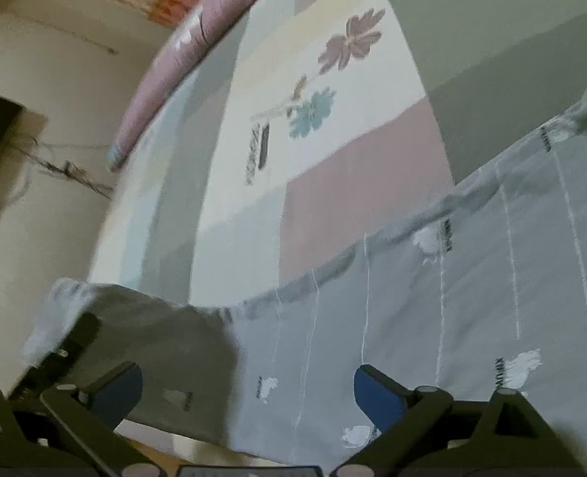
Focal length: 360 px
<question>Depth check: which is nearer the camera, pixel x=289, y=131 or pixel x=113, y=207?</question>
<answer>pixel x=289, y=131</answer>
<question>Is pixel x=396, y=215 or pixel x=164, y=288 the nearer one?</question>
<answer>pixel x=396, y=215</answer>
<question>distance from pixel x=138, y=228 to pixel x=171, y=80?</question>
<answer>21.8 inches</answer>
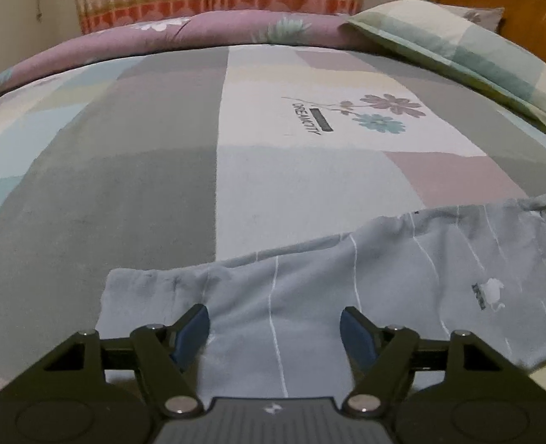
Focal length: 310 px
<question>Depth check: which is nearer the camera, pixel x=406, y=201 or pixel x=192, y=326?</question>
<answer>pixel x=192, y=326</answer>
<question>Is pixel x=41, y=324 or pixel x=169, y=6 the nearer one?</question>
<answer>pixel x=41, y=324</answer>
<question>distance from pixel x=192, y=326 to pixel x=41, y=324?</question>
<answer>4.6 inches</answer>
